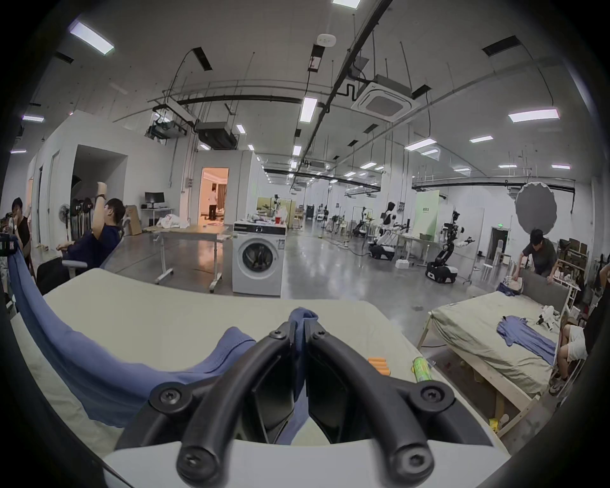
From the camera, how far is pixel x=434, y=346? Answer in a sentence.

Measured from the camera, pixel x=434, y=346 is 1319 mm away.

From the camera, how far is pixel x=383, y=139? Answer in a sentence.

Measured from the camera, pixel x=383, y=139 is 6517 mm away.

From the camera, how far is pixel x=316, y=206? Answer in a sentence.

Measured from the camera, pixel x=316, y=206 is 7917 mm away.

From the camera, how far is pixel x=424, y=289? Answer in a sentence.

Measured from the camera, pixel x=424, y=289 is 2693 mm away.

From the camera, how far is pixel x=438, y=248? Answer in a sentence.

Measured from the camera, pixel x=438, y=248 is 3974 mm away.

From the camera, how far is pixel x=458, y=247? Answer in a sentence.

Measured from the camera, pixel x=458, y=247 is 3262 mm away.

